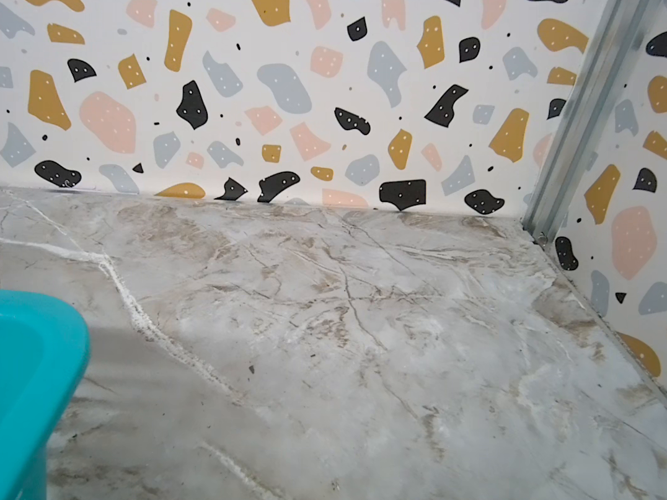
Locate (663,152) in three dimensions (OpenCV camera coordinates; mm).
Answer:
(284, -77, 385)

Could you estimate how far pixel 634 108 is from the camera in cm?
41.9

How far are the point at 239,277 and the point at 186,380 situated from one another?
4.25 inches

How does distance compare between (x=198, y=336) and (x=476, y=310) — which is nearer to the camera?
(x=198, y=336)

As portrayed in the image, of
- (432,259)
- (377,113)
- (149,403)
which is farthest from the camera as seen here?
(377,113)

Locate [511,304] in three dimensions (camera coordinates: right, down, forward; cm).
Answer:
(14.7, 4.4, 35.2)

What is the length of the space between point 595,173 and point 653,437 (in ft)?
0.924

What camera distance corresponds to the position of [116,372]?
248mm

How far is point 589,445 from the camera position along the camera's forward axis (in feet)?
0.800

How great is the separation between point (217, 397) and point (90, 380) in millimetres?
79

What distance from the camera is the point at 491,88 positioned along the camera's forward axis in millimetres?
456

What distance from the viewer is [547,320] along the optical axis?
0.338 meters

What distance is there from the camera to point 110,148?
45.9 cm

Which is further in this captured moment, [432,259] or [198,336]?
[432,259]

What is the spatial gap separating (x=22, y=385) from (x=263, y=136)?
36.4cm

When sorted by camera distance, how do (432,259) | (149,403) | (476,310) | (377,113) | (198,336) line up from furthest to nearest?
(377,113)
(432,259)
(476,310)
(198,336)
(149,403)

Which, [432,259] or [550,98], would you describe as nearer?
[432,259]

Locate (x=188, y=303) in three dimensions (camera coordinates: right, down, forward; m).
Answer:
(-0.111, 0.039, 0.308)

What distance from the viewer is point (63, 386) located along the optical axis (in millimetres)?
113

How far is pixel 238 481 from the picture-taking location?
0.656 ft

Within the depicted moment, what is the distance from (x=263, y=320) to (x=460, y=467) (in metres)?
0.158

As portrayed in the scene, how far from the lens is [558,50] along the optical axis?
17.45 inches

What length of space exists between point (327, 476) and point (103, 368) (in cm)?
15.3
